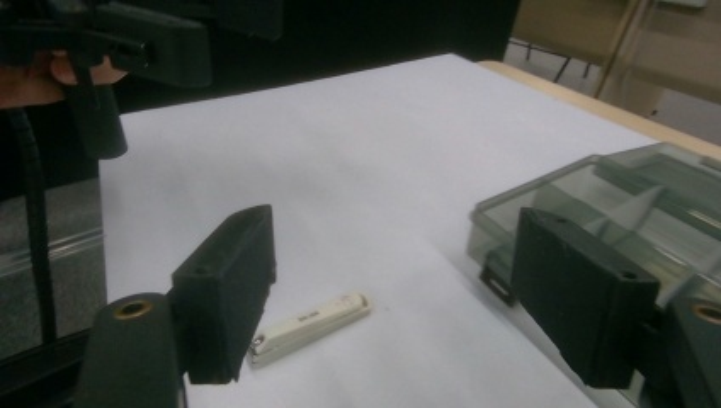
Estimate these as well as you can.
Query: Find the distance between pixel (461, 39) and the camera. Use centimeters. Tell me briefly.
Result: It's roughly 117.8 cm from the lens.
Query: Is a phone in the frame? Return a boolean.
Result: False
Query: Depth of pixel (398, 243) from the viewer in centimeters? Tell me briefly.
Result: Roughly 25.8 cm from the viewpoint.
Query: Locate the nail clipper and estimate the distance from the camera (centimeters). It may not be in the frame, in which case answer "N/A".
Result: (308, 327), 20.6 cm
